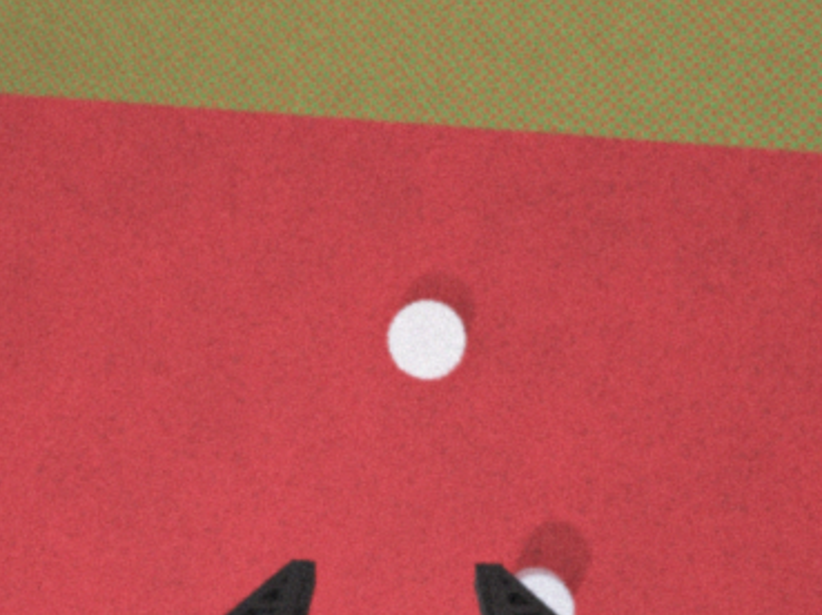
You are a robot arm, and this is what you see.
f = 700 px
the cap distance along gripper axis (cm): 30.0
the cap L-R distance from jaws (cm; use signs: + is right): 1.8
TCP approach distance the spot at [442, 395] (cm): 30.5
